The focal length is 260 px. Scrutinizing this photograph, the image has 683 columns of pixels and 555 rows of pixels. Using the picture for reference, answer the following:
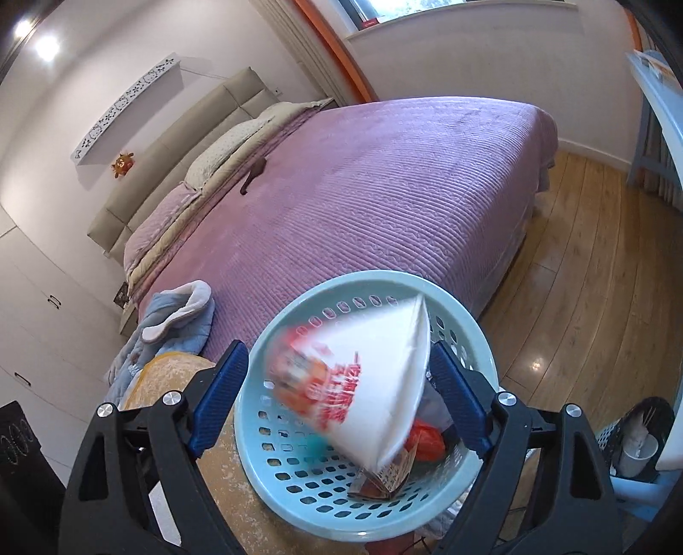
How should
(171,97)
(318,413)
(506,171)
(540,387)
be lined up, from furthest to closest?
(171,97)
(540,387)
(506,171)
(318,413)

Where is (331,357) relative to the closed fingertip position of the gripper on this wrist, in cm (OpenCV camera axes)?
(-0.5, -0.5, -2.8)

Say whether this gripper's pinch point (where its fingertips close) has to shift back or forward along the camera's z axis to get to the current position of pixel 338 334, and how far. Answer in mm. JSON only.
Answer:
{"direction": "back", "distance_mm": 24}

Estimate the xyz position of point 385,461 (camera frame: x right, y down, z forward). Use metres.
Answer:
(0.018, 0.075, 0.087)

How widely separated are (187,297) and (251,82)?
1957 millimetres

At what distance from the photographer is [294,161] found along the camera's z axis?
3.597 ft

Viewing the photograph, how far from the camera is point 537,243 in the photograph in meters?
0.840

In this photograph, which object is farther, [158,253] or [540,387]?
[158,253]

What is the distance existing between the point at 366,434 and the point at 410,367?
0.033 metres

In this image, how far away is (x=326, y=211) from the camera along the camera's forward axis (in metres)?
0.705

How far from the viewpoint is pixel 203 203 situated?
1.338m

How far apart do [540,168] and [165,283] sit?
1716 mm

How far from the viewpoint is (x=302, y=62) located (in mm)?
1795

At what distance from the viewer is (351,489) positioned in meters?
0.222

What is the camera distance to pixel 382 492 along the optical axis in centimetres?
20.3

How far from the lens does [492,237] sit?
0.545m

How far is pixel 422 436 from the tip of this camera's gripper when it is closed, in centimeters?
17.8

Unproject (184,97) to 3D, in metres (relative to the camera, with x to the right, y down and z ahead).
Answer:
(-1.303, -1.483, 1.499)

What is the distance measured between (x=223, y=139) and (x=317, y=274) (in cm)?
148.9

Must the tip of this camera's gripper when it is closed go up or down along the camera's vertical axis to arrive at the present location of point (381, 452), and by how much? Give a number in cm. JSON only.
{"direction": "down", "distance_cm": 3.4}

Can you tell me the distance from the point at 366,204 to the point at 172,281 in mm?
1010

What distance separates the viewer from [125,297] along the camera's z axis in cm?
179.3

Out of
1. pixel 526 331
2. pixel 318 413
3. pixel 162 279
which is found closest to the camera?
pixel 318 413

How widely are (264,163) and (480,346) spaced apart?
1.433 m

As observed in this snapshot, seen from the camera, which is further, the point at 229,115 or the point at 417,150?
the point at 229,115

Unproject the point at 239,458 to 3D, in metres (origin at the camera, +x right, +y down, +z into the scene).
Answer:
(-0.108, 0.191, 0.214)

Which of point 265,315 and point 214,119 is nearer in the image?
point 265,315
